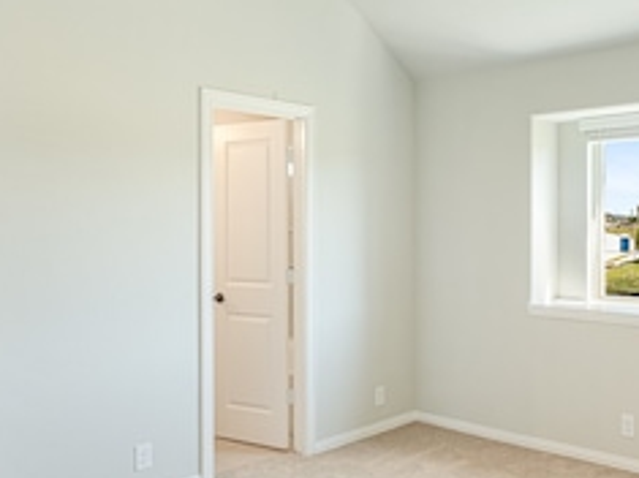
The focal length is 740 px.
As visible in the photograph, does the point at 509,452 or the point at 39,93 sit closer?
the point at 39,93

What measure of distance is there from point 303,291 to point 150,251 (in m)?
1.04

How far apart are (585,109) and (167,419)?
299 cm

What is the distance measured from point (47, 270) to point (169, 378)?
0.87 meters

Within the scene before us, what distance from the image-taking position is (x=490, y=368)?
4.91 m

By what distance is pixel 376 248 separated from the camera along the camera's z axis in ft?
16.9

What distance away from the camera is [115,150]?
393 cm

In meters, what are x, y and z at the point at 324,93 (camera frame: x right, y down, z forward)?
(0.07, -0.92, 4.78)

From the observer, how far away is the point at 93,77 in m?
3.84

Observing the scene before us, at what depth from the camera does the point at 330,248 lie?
4.86 metres

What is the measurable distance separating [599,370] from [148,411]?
2.54 meters

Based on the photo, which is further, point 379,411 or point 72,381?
point 379,411

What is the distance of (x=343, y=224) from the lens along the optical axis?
194 inches

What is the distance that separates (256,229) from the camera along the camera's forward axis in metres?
4.97

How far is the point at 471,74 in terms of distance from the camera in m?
4.97

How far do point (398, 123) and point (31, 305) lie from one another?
268 cm

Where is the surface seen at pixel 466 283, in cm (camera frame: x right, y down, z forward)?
(104, 31, 505)

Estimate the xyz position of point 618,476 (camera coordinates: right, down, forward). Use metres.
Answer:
(1.72, 1.36, 4.02)

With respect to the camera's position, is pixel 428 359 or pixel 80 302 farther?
pixel 428 359

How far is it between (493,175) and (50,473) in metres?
3.03

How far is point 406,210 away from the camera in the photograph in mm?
5345
